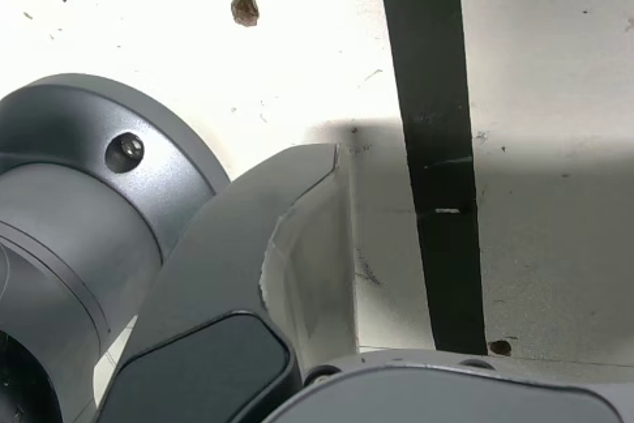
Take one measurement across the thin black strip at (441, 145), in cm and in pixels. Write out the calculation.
Physical span ~ 1.9 cm
Edges: (406, 148), (471, 143)
Span in the image = sqrt((471 - 406)**2 + (148 - 143)**2) = 65 px
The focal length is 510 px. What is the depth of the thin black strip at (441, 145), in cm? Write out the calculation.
Distance = focal length * physical span / span in the image = 510 * 1.9 / 65 = 14.9 cm
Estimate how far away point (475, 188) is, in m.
0.159
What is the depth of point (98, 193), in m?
0.162
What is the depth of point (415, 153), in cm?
15.8
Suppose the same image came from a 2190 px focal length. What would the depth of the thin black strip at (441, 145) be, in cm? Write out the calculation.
Distance = focal length * physical span / span in the image = 2190 * 1.9 / 65 = 64.0 cm
